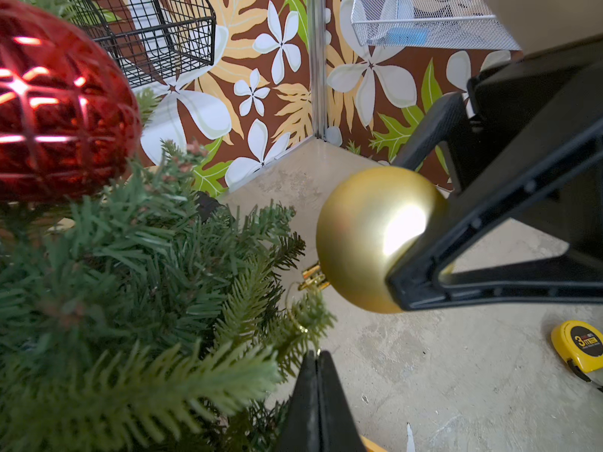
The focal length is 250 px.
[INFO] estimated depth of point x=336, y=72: 66.2 cm.
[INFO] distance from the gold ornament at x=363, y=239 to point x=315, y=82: 71.2 cm.
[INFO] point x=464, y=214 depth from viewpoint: 7.1 cm.
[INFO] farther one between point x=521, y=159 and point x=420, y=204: Point x=420, y=204.
